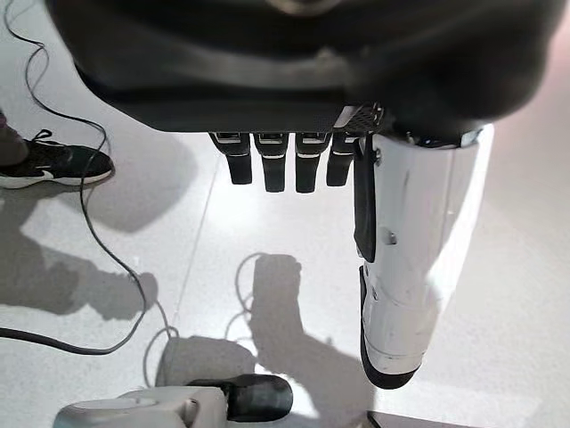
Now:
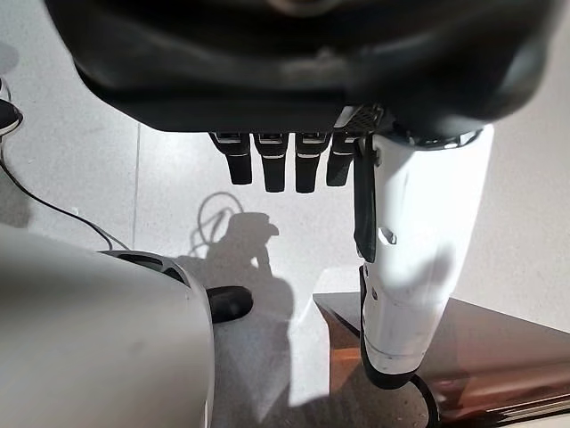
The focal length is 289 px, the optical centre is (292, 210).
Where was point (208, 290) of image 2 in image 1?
[245, 374]
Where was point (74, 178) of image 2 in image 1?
[142, 229]
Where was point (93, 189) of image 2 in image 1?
[156, 242]
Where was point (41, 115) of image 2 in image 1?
[131, 169]
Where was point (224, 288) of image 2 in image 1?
[261, 377]
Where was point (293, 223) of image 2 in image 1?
[349, 309]
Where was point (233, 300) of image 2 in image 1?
[271, 396]
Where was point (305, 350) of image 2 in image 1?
out of view
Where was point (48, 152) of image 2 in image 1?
[127, 202]
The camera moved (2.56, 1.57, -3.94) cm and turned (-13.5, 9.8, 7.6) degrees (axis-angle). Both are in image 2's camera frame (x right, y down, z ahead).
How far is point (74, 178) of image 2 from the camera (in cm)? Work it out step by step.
Match in image 1: (142, 229)
Lens distortion: small
Corrected for the turn = (142, 229) rotated by (13.5, -9.8, -7.6) degrees = (71, 184)
Shift in y = 184 - 178 = 6 px, too small to triangulate
Estimated depth ≈ 61.2 cm
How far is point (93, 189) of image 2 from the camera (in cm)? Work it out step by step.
Match in image 1: (156, 242)
Lens distortion: small
Corrected for the turn = (156, 242) rotated by (13.5, -9.8, -7.6) degrees = (92, 196)
Shift in y = 196 - 189 = 7 px, too small to triangulate
Estimated depth ≈ 61.3 cm
